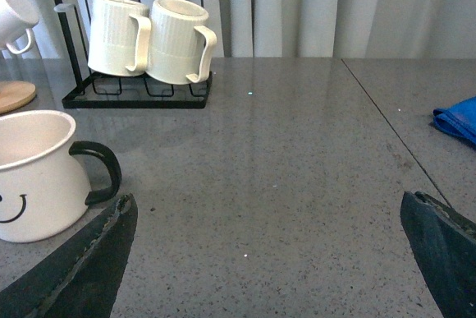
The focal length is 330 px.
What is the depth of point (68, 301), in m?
0.066
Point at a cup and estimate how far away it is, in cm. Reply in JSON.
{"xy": [27, 173], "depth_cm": 25.0}
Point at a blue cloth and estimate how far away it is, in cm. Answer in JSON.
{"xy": [469, 122], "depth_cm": 40.6}
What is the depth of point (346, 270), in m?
0.257
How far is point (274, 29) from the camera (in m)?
0.693
